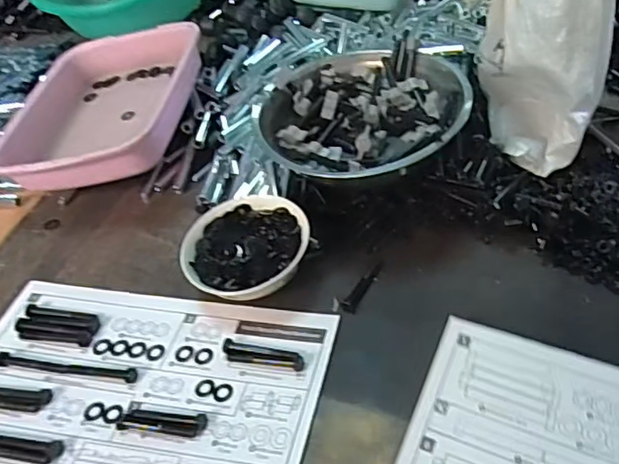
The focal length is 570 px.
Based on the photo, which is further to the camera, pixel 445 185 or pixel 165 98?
pixel 165 98

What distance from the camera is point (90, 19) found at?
1.181m

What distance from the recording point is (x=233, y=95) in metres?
0.893

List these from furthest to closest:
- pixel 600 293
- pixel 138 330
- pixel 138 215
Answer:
pixel 138 215, pixel 138 330, pixel 600 293

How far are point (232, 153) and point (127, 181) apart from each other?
6.26 inches

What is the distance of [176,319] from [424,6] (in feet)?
2.346

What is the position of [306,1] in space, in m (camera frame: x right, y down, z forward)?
(-0.003, -0.432, 1.064)

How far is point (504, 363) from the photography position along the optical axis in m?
0.531

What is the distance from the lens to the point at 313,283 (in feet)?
2.193

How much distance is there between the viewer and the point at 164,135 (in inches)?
30.62

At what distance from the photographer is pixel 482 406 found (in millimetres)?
510

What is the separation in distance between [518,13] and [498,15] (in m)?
0.046

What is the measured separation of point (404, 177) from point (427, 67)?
17.6 cm

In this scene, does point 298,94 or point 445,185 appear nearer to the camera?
point 445,185

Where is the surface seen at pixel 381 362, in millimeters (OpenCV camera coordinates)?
(76, 136, 589)

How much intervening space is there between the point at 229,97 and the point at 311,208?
0.960 feet

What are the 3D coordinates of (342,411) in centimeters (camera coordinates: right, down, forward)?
(3.3, 17.2, 55.3)

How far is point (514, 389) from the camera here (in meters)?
0.514

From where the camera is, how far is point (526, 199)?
0.633m

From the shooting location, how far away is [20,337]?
2.197 feet

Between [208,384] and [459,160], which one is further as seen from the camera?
[459,160]

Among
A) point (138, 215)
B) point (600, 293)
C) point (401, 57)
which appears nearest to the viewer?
point (600, 293)

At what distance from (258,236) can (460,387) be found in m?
0.282
